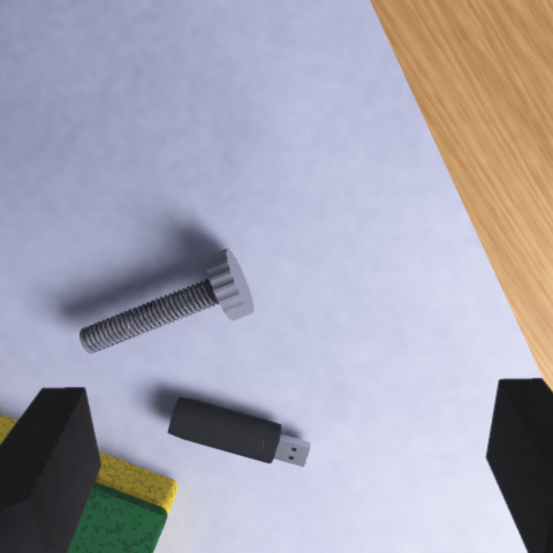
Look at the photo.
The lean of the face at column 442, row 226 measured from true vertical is 90 deg.
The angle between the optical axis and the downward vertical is 11 deg.
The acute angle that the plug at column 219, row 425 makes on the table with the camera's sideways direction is 16 deg.
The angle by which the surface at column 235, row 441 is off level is 1 deg.
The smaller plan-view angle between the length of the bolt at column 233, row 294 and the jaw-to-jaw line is 21 deg.
